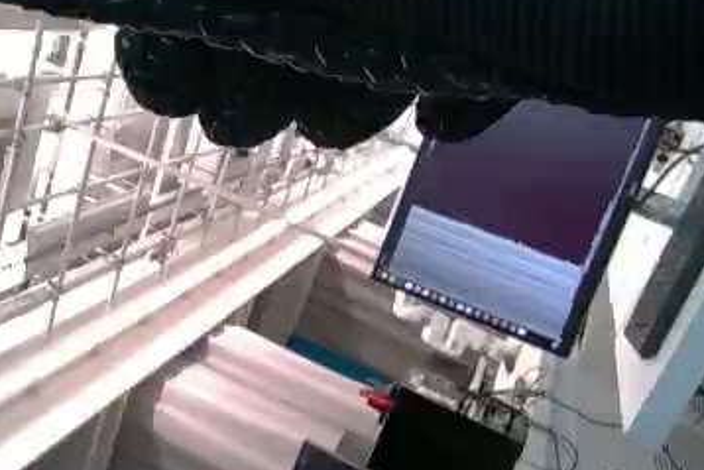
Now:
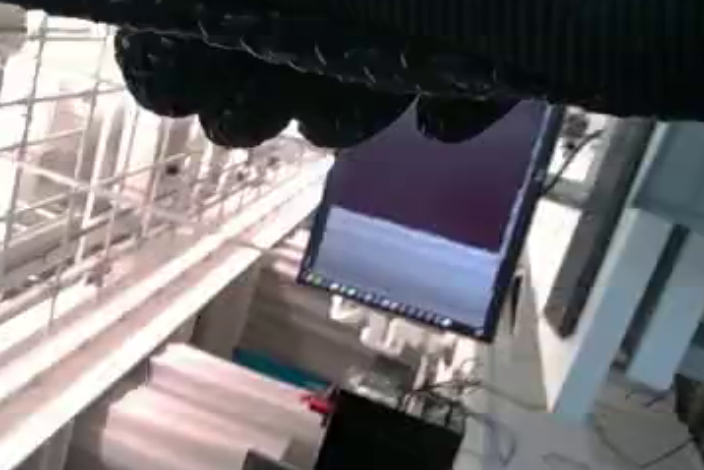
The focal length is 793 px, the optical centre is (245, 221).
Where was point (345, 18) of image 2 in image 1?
on the gripper
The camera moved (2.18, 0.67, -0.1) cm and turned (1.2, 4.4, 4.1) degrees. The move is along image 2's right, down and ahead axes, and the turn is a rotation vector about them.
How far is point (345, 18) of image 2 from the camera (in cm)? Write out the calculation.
Match in image 1: it moves with the camera, so can't triangulate
Depth ≈ 6.6 cm
